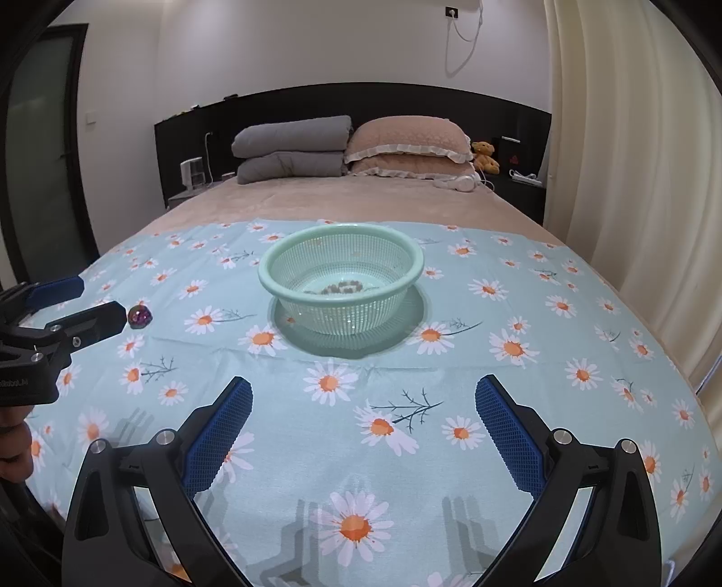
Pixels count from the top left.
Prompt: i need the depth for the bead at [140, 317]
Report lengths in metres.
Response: 0.331 m

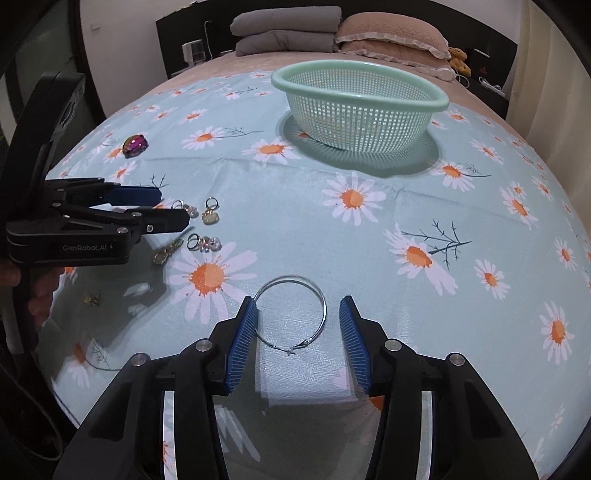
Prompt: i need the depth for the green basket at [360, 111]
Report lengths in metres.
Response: 0.160 m

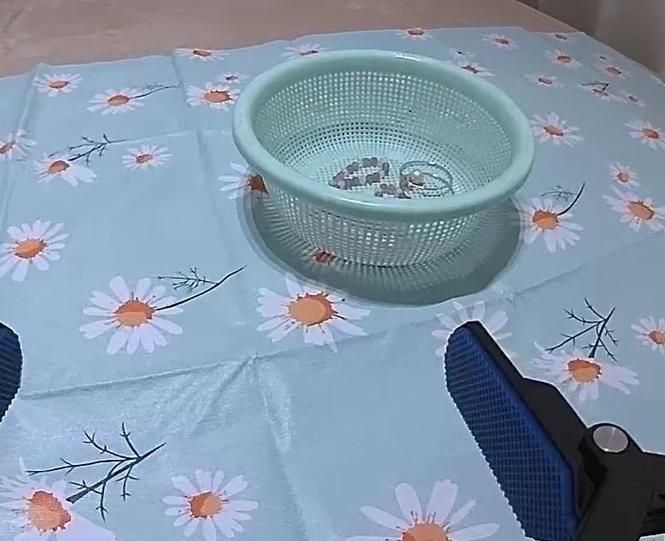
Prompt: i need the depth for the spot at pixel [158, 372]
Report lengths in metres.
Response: 0.270 m

